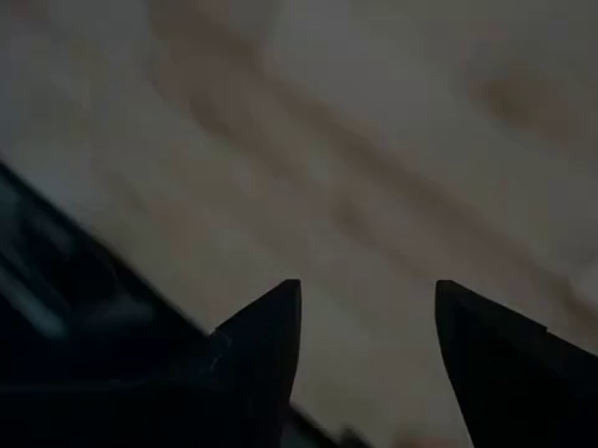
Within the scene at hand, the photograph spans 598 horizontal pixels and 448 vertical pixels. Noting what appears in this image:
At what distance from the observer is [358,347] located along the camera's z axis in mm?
250

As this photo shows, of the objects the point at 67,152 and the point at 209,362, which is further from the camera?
the point at 67,152

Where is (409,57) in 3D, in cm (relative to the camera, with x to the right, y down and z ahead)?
(4.9, -7.4, 17.6)

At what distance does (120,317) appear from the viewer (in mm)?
335

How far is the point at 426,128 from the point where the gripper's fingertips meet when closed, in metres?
0.106

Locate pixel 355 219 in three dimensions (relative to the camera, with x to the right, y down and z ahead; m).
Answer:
(0.031, -0.002, 0.219)

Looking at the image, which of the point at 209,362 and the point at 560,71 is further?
the point at 560,71

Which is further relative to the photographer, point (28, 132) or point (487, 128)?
point (28, 132)

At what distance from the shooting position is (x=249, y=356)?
0.217 ft

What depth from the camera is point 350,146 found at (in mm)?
206

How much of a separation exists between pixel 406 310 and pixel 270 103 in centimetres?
13.6

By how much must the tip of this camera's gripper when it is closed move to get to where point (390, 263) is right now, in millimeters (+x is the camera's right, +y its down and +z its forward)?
(30, 2, 110)

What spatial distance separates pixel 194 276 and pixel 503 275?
21.0 cm

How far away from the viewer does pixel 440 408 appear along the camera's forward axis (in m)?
0.235

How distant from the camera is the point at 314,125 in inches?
8.34

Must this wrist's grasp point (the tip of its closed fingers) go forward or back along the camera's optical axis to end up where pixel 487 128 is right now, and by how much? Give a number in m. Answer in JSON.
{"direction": "forward", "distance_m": 0.062}

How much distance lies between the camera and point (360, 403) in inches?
10.47

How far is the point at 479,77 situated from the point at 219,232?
0.596 ft

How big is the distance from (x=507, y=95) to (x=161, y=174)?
0.716ft

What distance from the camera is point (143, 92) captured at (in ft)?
0.868

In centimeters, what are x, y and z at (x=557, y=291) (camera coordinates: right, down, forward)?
(12.0, 3.2, 17.8)

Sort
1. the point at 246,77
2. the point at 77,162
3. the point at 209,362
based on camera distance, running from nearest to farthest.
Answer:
the point at 209,362 → the point at 246,77 → the point at 77,162

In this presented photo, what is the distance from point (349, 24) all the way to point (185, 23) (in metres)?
0.100

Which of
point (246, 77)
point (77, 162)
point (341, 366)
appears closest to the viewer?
point (246, 77)

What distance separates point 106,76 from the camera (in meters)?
0.276

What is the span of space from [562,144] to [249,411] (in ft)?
0.528

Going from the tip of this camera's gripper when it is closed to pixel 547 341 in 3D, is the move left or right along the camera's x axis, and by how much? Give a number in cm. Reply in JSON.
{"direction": "right", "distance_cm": 2.3}
